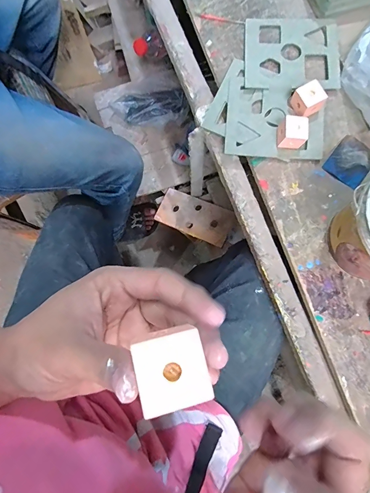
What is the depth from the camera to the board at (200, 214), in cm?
75.0
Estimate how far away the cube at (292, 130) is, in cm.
42.3
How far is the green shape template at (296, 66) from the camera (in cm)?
45.8
